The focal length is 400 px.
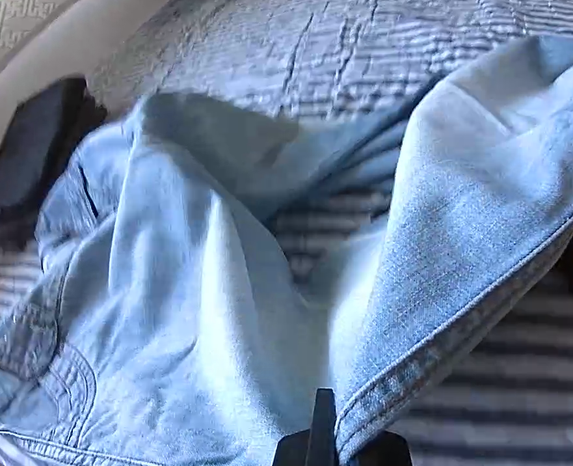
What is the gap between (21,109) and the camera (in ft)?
1.880

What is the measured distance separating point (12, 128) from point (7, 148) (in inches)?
1.80

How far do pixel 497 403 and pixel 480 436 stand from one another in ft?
0.075

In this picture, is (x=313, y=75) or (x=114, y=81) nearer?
(x=313, y=75)

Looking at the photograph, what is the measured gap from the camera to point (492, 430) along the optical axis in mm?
195

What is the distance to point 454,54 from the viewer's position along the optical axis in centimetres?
37.9

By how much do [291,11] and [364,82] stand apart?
0.323 meters

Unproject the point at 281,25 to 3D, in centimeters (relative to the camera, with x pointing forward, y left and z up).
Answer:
(59.1, 1.7, 33.6)

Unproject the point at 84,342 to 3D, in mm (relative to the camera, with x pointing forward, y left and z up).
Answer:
(294, 168, -82)

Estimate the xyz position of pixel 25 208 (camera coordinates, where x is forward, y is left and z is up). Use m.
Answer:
(0.455, 0.347, 0.046)

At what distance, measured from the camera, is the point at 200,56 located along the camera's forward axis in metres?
0.630

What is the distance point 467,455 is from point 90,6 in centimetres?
124.4

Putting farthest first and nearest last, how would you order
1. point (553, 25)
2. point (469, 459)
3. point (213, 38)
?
point (213, 38) > point (553, 25) > point (469, 459)

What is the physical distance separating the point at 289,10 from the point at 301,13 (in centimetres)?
4.8

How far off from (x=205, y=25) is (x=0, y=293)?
24.13 inches

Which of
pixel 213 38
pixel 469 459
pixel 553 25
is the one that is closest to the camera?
pixel 469 459

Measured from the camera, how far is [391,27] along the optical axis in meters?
0.465

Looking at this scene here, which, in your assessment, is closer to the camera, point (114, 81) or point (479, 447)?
point (479, 447)

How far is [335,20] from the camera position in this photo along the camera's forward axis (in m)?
0.531

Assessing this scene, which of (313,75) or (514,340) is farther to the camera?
(313,75)

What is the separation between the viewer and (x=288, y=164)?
0.953 ft

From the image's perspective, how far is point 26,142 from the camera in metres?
0.515

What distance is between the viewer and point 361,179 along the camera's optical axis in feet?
0.948
